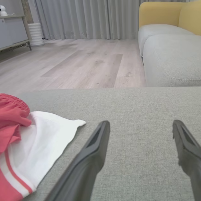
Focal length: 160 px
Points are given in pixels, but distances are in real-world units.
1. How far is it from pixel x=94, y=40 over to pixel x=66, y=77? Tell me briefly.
approx 216 centimetres
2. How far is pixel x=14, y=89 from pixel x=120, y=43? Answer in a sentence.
They're about 217 centimetres apart.
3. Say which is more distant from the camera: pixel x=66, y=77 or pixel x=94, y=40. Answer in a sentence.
That would be pixel x=94, y=40.
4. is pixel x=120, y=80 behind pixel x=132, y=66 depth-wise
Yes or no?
No.
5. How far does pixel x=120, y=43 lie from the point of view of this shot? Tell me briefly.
Roughly 306 centimetres from the viewpoint.
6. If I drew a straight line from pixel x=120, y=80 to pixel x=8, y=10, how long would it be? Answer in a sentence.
It's about 238 centimetres.
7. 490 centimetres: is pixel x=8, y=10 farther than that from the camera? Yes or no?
No.
